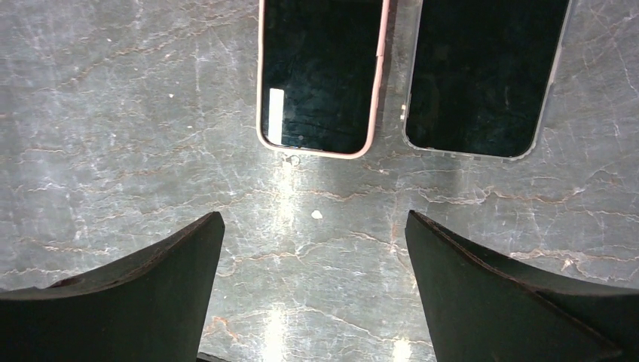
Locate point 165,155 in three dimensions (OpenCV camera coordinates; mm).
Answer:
(-117, -20, 249)

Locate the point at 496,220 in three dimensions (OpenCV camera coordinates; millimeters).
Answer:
(111, 24, 200)

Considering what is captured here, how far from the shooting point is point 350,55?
189 mm

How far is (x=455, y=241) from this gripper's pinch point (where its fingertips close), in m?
0.065

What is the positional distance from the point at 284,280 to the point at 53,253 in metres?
0.233

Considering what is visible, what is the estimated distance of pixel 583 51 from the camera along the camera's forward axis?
17.0 cm

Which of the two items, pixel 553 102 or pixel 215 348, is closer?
pixel 553 102

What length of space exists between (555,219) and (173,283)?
0.683ft

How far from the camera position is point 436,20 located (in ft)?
0.580

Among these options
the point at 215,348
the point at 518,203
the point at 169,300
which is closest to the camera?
the point at 169,300

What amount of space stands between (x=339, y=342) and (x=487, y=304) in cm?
19.6

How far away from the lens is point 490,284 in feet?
0.254

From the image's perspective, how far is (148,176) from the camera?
257 millimetres

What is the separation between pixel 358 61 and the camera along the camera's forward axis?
7.45 inches

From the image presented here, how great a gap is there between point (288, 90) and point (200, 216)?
12.3cm

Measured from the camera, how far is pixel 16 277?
12.85 inches

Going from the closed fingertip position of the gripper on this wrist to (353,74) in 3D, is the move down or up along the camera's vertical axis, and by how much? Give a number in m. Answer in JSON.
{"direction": "up", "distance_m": 0.081}

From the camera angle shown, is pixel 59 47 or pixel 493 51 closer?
pixel 493 51

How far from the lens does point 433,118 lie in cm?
18.8

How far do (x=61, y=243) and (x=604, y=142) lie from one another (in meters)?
0.423

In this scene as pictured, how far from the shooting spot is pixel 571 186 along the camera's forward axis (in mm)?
186

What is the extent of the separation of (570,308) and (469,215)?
16.0 cm

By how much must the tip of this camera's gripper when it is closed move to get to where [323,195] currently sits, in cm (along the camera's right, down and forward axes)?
(0.6, -0.8, 7.5)

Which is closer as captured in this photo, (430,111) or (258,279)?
(430,111)

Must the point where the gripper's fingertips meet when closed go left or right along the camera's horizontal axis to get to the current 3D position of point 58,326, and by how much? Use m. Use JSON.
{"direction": "left", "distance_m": 0.042}

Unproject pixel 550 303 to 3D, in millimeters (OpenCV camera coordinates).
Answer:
(42, 22, 58)

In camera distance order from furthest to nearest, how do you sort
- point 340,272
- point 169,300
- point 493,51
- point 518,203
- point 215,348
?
1. point 215,348
2. point 340,272
3. point 518,203
4. point 493,51
5. point 169,300
